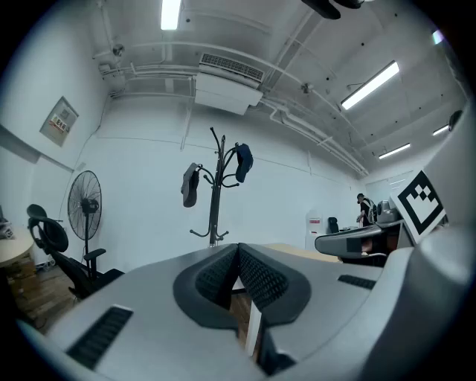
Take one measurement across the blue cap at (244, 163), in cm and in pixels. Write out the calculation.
Real size ≈ 25.8 cm
Edge pixels: (244, 143), (244, 178)
Apparent size = 178 − 143 = 35 px
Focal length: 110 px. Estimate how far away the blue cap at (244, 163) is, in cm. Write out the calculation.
Distance = focal length × real size / apparent size = 110 × 25.8 / 35 = 81.1 cm
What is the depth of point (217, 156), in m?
1.74
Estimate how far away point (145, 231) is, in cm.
116.3
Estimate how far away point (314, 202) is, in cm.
231.7
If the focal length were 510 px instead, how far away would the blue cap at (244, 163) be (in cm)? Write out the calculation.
Distance = focal length × real size / apparent size = 510 × 25.8 / 35 = 375.9 cm
